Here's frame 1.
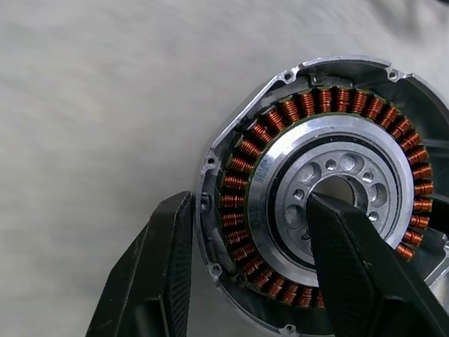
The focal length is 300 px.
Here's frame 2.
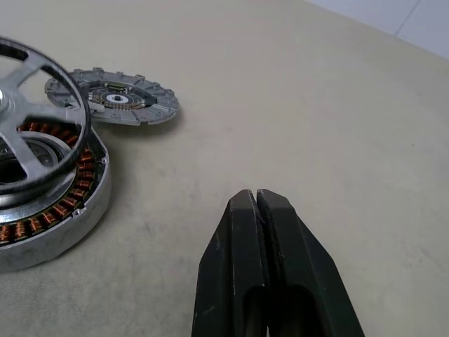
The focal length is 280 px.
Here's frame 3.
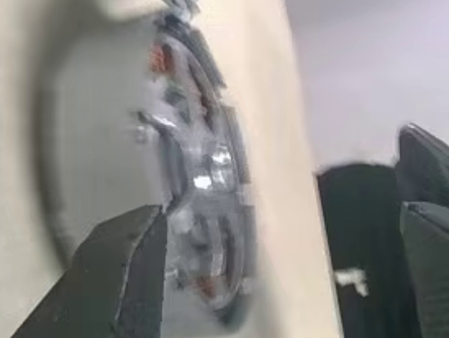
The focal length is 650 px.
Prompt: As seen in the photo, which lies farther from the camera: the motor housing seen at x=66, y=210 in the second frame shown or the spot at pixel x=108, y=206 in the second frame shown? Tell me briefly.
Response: The spot at pixel x=108, y=206 in the second frame shown, it's more distant.

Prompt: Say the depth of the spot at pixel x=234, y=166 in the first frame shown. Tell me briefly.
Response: Maybe 9.5 centimeters.

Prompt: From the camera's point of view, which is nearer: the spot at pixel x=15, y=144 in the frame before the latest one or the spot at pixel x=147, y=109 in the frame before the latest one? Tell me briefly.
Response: I'd say the spot at pixel x=15, y=144 in the frame before the latest one.

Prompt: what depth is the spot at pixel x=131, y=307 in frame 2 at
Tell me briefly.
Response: Roughly 12.9 centimeters.

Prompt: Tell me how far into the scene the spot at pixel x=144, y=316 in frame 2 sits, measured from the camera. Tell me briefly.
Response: About 12.8 centimeters.

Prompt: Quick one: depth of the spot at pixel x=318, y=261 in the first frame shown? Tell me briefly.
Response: 8.6 centimeters.

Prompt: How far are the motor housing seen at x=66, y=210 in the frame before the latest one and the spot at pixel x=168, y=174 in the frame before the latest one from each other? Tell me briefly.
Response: Best guess: 6.9 centimeters.

